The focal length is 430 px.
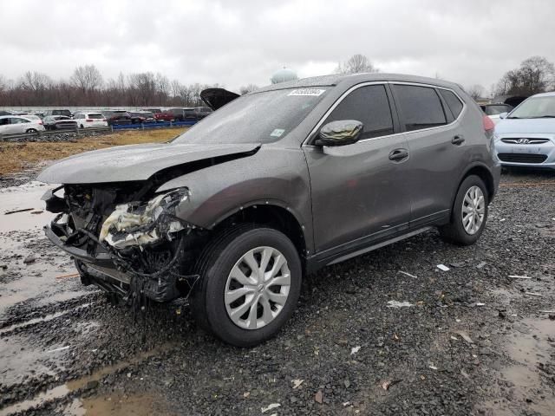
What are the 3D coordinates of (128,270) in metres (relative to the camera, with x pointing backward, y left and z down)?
(-2.57, 0.90, 0.38)

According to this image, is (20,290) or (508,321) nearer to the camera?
(508,321)

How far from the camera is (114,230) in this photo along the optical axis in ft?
8.23

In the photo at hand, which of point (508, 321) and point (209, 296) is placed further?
point (508, 321)

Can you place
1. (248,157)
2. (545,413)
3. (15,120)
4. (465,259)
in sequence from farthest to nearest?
(15,120), (465,259), (248,157), (545,413)

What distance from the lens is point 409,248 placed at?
4824 millimetres

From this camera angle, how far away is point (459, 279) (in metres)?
3.93

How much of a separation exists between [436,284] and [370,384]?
165cm

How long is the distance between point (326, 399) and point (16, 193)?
31.3 ft

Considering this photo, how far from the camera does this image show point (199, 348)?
2.92m

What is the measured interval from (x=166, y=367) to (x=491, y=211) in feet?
18.2

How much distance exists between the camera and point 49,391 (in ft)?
8.35

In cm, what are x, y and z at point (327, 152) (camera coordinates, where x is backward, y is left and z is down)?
(-318, -37, -41)

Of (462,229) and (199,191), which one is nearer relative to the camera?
(199,191)

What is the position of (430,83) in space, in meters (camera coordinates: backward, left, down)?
(-4.41, -1.59, -1.29)

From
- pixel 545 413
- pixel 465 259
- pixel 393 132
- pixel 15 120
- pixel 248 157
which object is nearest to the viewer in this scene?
pixel 545 413

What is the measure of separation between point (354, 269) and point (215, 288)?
1978 mm

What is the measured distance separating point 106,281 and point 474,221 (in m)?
3.83

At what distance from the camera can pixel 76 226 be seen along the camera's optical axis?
3.13 m

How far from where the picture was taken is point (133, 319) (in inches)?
120

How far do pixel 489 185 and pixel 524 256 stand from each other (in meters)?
0.90

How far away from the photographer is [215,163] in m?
2.79

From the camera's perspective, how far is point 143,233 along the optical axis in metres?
2.44
